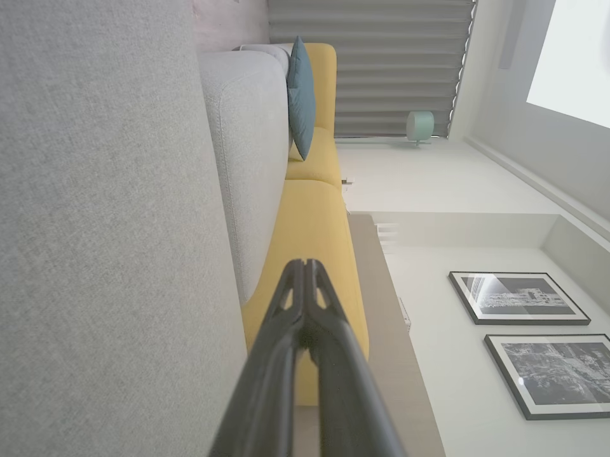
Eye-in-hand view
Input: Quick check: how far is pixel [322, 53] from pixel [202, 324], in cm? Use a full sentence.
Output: Between pixel [322, 53] and pixel [202, 324], the distance is 276 cm.
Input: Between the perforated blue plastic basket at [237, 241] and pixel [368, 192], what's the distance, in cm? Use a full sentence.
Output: I don't see a perforated blue plastic basket.
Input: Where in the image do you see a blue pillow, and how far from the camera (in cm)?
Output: [300, 95], 161 cm
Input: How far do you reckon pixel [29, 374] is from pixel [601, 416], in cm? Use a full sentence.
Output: The real-world distance between pixel [29, 374] and pixel [601, 416] is approximately 176 cm.
